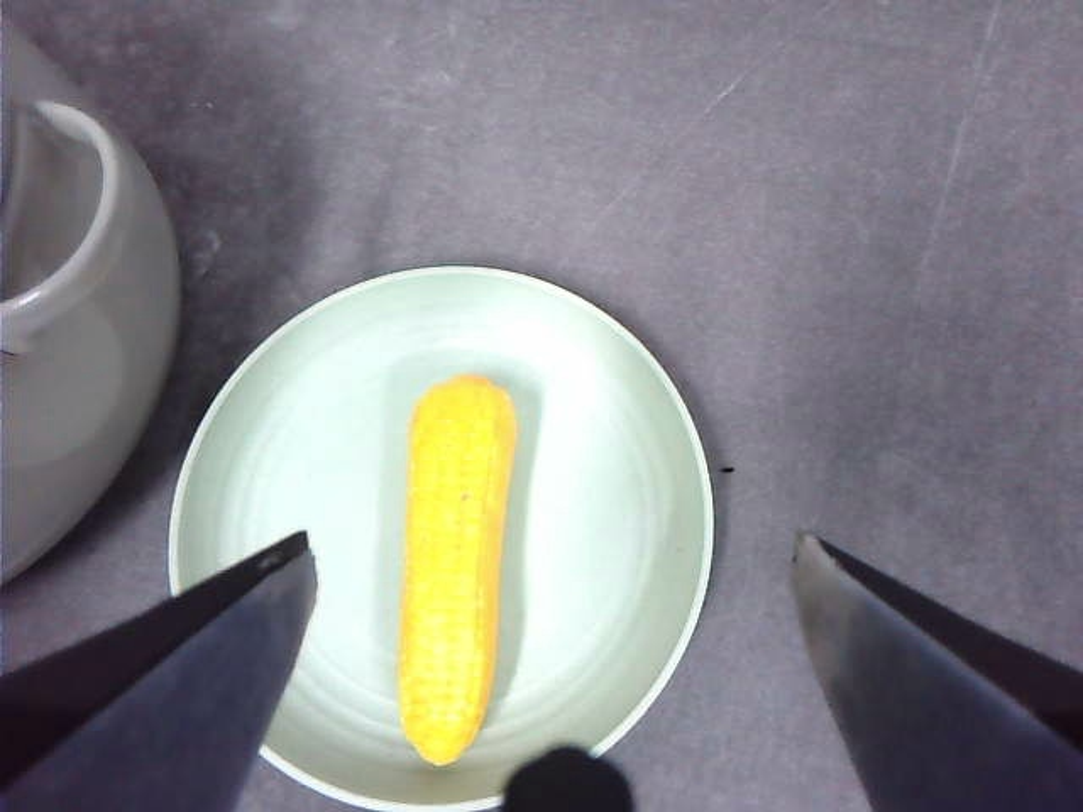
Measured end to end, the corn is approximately 0.133 meters.
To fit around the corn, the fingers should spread 0.033 meters.
